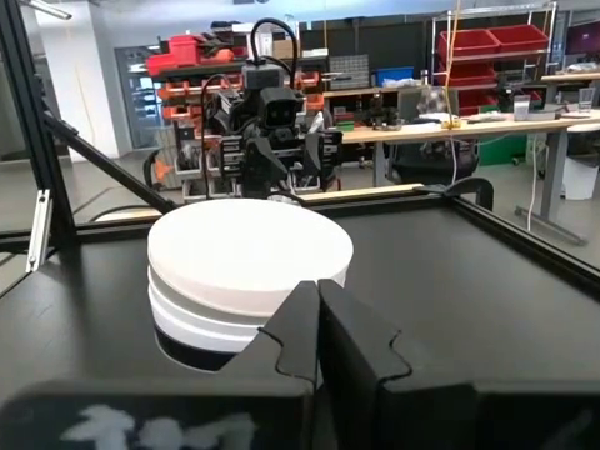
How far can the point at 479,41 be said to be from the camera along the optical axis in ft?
12.13

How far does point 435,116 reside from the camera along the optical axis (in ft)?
9.82

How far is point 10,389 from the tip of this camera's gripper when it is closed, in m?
0.42

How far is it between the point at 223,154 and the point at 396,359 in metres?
0.52

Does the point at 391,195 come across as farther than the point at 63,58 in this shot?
No

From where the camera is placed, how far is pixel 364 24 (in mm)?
4365

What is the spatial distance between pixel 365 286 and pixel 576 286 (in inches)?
9.74

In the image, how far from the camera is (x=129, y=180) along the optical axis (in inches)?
29.36

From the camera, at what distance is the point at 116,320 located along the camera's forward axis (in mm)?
488

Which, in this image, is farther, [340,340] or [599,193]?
[599,193]

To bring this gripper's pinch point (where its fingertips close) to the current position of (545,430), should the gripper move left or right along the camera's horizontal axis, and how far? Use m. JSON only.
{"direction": "right", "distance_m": 0.018}

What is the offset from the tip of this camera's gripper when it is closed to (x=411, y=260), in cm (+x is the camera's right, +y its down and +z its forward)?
(15.8, 3.3, 49.0)

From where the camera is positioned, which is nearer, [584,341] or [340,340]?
[340,340]

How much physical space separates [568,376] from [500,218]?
38.0cm

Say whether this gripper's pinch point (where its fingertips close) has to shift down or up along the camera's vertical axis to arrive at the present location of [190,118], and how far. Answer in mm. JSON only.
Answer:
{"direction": "up", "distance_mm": 702}

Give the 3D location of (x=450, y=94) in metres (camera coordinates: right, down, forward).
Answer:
(1.121, -0.978, 3.090)

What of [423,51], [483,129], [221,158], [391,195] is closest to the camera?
[221,158]

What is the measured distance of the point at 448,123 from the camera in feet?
9.07

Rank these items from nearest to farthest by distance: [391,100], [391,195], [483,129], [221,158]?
[221,158], [391,195], [483,129], [391,100]

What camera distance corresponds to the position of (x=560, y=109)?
293.4 cm

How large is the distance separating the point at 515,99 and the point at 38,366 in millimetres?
3020

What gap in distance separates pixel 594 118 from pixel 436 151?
982mm

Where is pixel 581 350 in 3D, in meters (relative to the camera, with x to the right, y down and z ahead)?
(0.263, 0.118, 0.391)

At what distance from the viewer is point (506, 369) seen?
1.221ft

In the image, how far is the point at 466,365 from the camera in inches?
14.97

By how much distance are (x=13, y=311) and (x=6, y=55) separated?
16.69 inches

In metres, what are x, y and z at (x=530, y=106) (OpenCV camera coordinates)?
(1.541, -0.793, 2.792)
